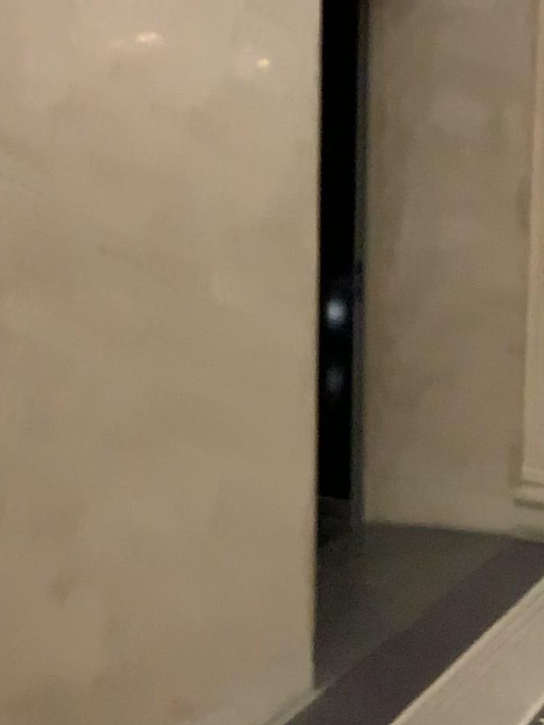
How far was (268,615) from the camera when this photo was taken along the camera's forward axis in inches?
135

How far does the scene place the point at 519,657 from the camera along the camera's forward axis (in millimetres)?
3869

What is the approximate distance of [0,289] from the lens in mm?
2335

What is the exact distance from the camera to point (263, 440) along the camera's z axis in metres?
3.29

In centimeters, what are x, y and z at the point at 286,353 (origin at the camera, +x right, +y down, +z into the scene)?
(4, -2, 336)

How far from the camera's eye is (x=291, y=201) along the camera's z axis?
3.32m

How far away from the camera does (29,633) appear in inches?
98.6

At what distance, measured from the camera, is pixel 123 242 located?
267 centimetres

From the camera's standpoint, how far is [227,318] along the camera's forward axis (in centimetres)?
308

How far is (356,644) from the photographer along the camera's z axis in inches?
155
